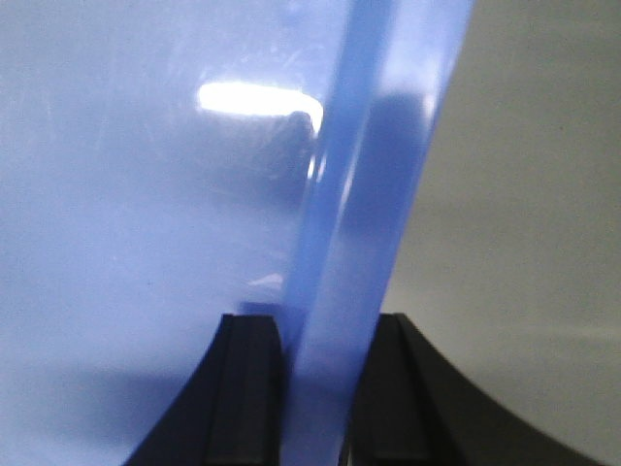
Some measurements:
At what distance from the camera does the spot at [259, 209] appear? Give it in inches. roughly 5.1 in
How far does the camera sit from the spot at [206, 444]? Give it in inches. roughly 2.7 in
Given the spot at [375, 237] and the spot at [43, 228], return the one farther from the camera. the spot at [43, 228]
